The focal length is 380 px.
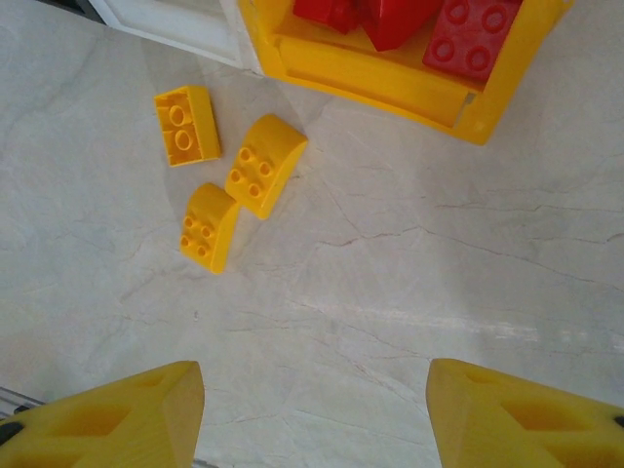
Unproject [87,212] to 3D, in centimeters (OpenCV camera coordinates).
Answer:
(-20.5, -2.2, 35.4)

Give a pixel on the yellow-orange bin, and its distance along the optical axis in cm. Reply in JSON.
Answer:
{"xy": [370, 82], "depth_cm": 17.8}

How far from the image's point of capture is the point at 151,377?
3.19 inches

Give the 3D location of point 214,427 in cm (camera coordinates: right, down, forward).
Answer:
(-8.8, 18.1, 35.8)

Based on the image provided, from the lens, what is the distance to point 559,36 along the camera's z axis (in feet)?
0.57

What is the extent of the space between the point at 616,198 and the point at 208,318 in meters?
0.28

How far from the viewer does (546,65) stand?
0.18m

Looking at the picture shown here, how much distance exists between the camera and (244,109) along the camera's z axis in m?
0.25

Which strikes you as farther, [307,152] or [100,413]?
[307,152]

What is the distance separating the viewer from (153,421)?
6.6cm

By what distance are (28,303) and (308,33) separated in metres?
0.46

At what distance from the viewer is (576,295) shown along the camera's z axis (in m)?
0.20

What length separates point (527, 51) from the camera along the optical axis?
12.5cm

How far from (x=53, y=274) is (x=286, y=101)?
33.5 centimetres

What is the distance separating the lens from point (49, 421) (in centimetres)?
6.3

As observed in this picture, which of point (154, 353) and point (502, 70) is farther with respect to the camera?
point (154, 353)

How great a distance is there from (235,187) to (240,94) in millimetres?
62

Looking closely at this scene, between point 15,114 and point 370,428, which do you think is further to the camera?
point 15,114
